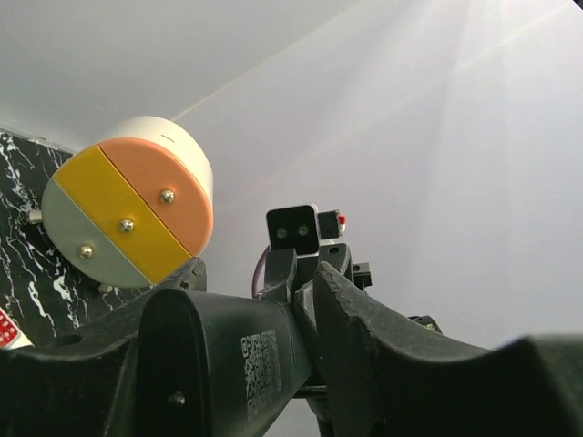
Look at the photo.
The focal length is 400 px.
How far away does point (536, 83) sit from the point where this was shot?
About 731mm
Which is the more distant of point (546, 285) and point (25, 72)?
Point (546, 285)
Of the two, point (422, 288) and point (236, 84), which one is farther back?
Point (236, 84)
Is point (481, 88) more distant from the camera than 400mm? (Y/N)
Y
